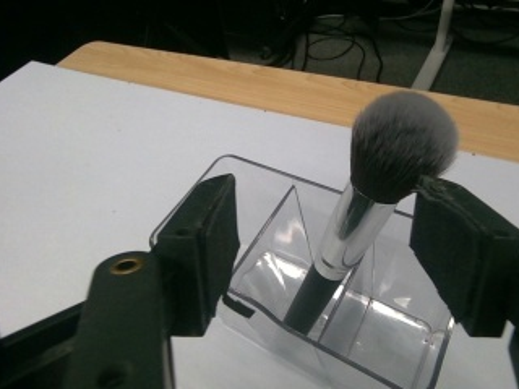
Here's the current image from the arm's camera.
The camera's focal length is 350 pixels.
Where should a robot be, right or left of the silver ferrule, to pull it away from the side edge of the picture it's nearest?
left

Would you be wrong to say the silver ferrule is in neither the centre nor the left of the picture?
no

